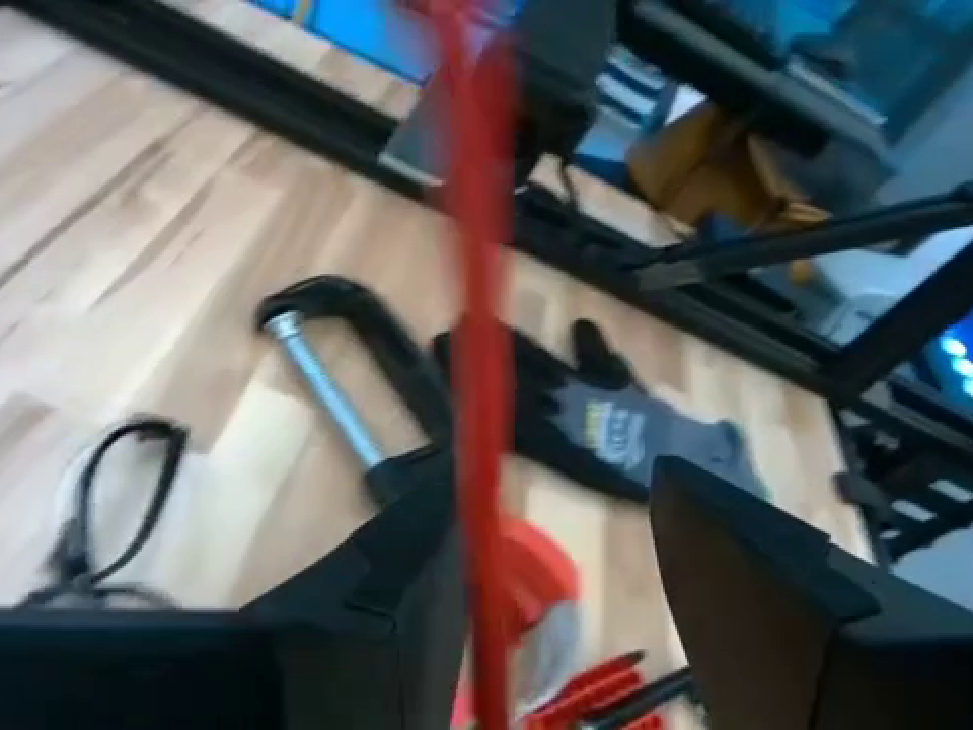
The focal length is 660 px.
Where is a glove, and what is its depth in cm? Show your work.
Position in the image: (596, 428)
Edges: (516, 369), (763, 486)
Size in the image = √((763 - 516)² + (486 - 369)²) = 273 px
Real size ≈ 18.6 cm
Depth = focal length · real size / size in the image = 660 · 18.6 / 273 = 45.0 cm
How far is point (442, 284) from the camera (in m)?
0.465
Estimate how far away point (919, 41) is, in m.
1.141
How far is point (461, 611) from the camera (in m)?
0.087
